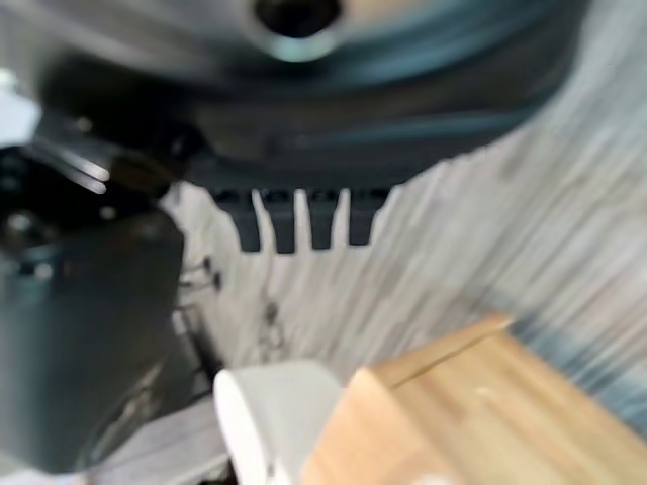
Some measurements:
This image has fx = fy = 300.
Input: Distance of the spot at (456, 462) from the lens? No need to be exact.
Output: 0.35 meters
Input: which one closer to camera, the spot at (366, 160) or the spot at (166, 333)?
Output: the spot at (366, 160)
Input: Does the spot at (316, 309) appear closer to the camera than the spot at (510, 184) in this picture?
Output: no
Input: is the spot at (150, 268) nearer to camera compared to the spot at (643, 159)
Output: yes
